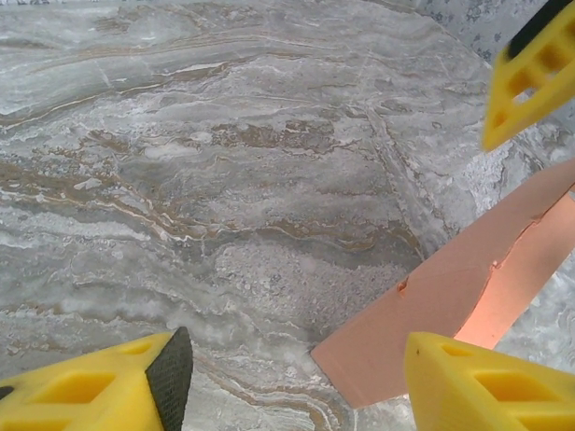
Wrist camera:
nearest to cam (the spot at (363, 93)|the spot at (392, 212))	The spot at (392, 212)
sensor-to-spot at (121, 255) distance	9 in
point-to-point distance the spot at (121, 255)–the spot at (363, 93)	12 in
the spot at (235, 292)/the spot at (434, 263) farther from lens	The spot at (235, 292)
